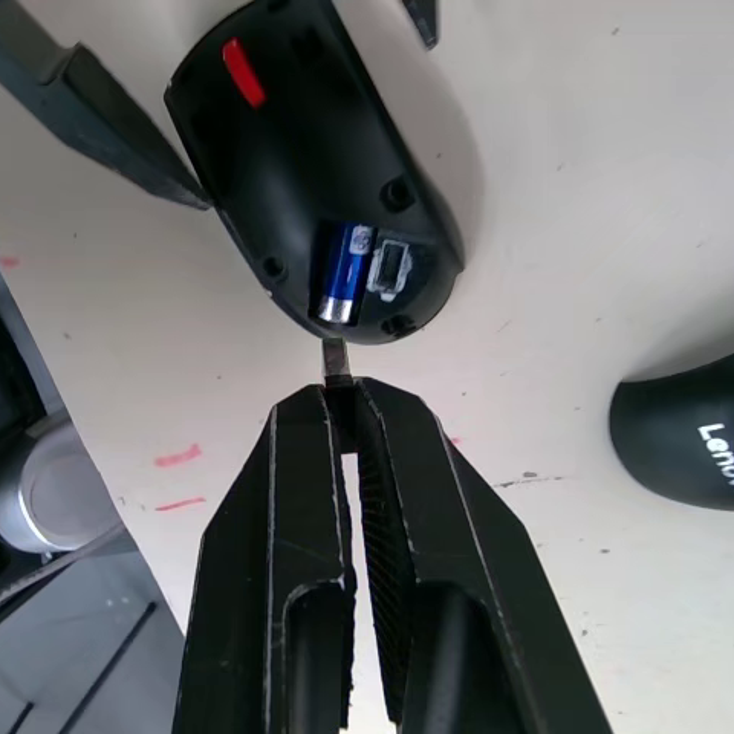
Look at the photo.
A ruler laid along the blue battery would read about three centimetres.
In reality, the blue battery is one centimetre wide.
